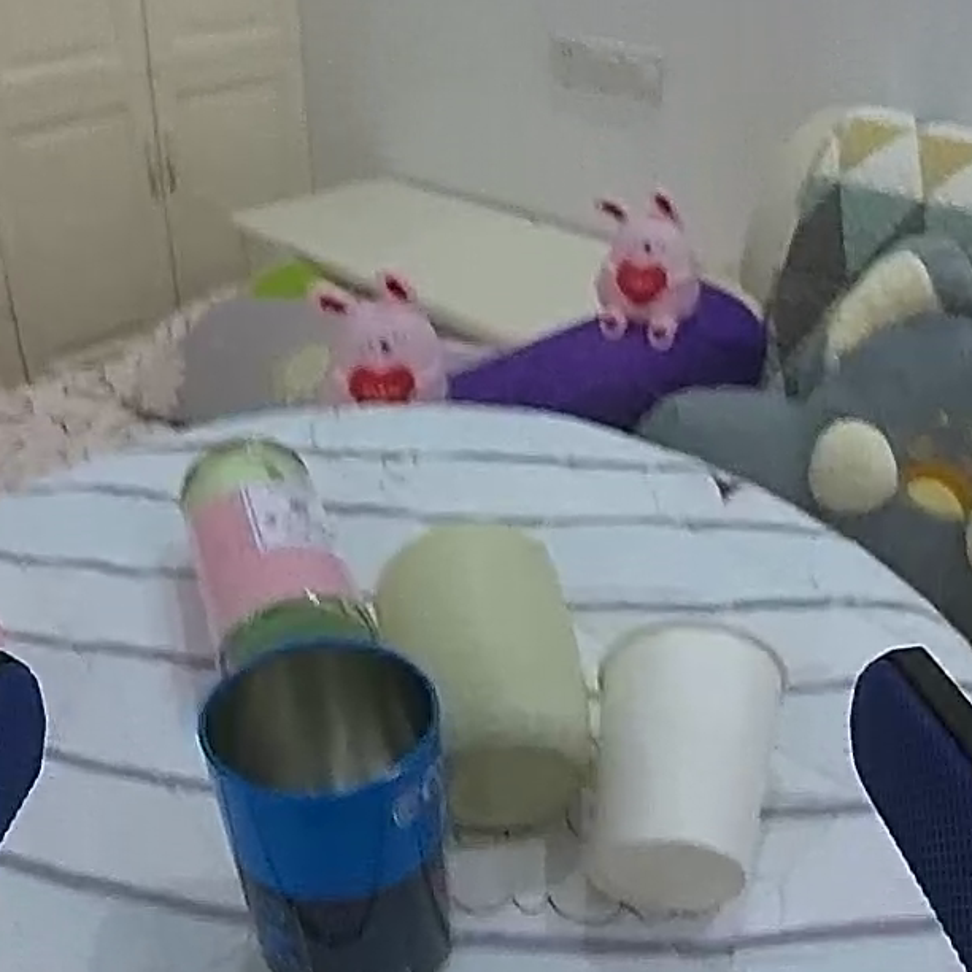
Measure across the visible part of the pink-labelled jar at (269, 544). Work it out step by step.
Physical span ≈ 6.0 cm
Opposite edges: (195, 563), (327, 530)
Apparent span = √((327 − 195)² + (563 − 530)²) = 136 px
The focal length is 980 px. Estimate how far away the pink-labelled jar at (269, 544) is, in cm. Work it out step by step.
Depth = focal length × physical span ÷ apparent span = 980 × 6.0 ÷ 136 = 43.2 cm
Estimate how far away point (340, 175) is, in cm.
225.6
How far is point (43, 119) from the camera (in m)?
1.896
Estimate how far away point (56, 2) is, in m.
1.826
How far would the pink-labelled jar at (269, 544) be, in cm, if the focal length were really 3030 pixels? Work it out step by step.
Depth = focal length × physical span ÷ apparent span = 3030 × 6.0 ÷ 136 = 133.7 cm
